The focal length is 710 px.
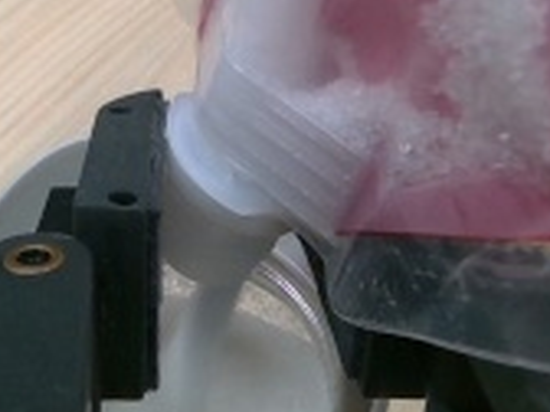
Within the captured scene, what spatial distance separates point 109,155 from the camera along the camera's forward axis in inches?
3.65

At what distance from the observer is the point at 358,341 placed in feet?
0.302

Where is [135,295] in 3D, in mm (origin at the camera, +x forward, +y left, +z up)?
(84, 17, -11)

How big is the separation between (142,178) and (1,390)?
0.036 meters

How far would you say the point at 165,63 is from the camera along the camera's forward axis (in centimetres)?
29.7

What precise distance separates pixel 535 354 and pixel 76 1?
0.988ft

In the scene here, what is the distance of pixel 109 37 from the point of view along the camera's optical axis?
1.008 ft

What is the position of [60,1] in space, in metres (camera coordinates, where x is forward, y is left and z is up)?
(0.324, 0.102, 0.098)

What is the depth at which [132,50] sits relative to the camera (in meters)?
0.302

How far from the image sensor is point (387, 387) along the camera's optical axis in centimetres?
9.2

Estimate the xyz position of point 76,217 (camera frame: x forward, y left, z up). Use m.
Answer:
(0.082, 0.023, -0.001)

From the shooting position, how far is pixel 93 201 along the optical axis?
8.3cm

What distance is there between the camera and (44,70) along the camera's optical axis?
0.295 m

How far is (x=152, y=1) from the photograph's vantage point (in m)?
0.323
